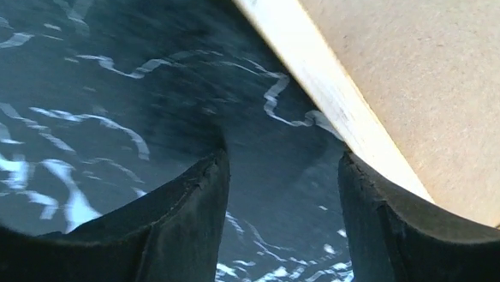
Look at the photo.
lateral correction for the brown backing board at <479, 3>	right
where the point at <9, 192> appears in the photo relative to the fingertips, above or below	below
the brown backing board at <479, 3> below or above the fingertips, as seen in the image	above
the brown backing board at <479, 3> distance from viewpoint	13.2cm
